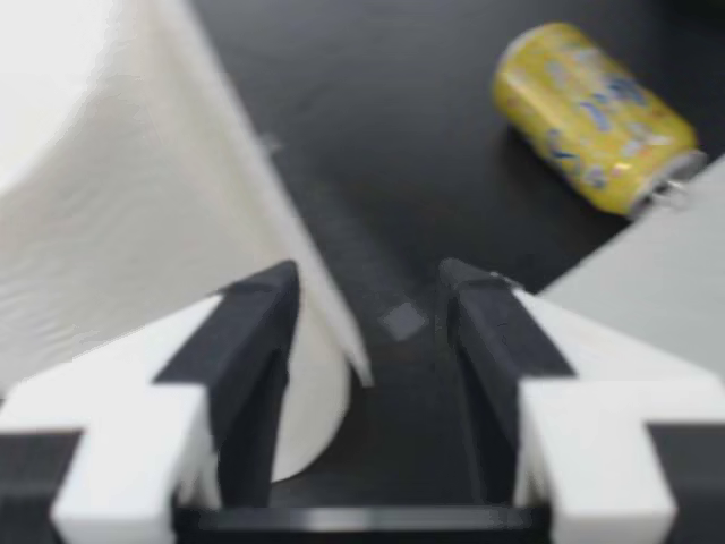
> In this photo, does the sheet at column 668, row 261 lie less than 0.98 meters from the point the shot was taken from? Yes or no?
yes
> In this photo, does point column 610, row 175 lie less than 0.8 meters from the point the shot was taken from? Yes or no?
yes
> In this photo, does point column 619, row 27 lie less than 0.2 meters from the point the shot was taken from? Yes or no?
no
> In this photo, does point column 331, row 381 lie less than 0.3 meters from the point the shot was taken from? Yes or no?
no
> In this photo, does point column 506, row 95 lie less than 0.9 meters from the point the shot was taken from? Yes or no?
yes
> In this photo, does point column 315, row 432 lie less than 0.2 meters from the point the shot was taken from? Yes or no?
no
